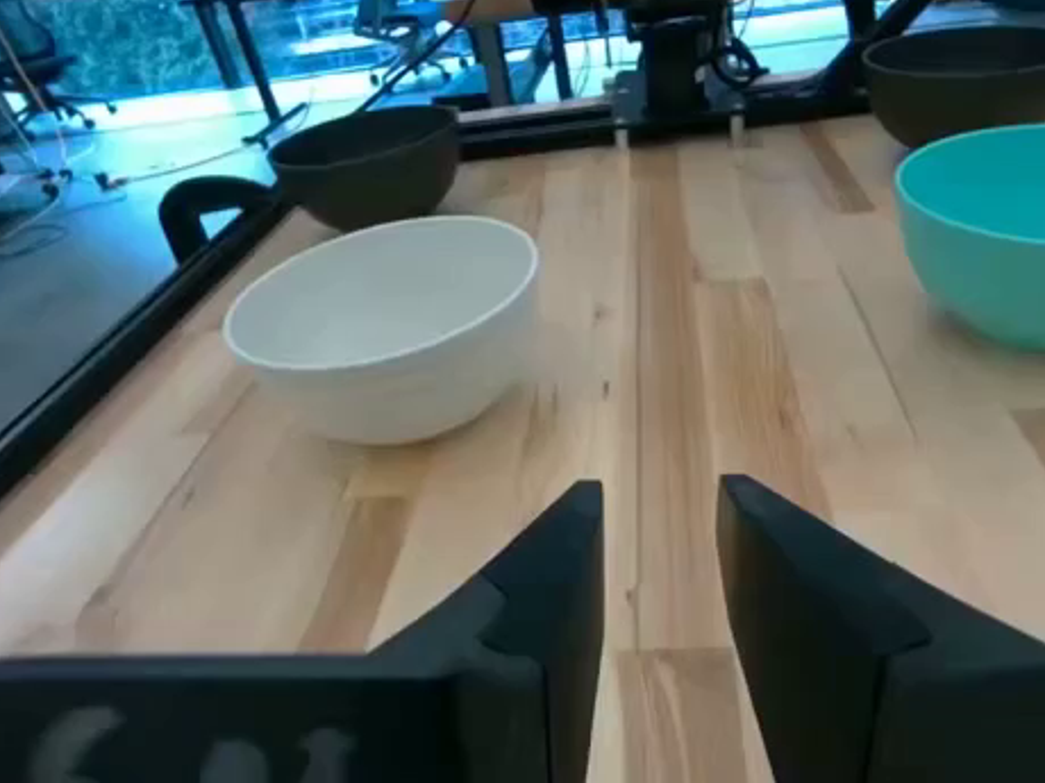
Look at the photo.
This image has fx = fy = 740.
(1) Check whether the width of the white bowl at (378, 330) is under 5 centimetres. (yes/no)
Solution: No
(2) Could you estimate how far the white bowl at (378, 330) is from the camera? Say it as you would aloud.
Solution: Forty-one centimetres
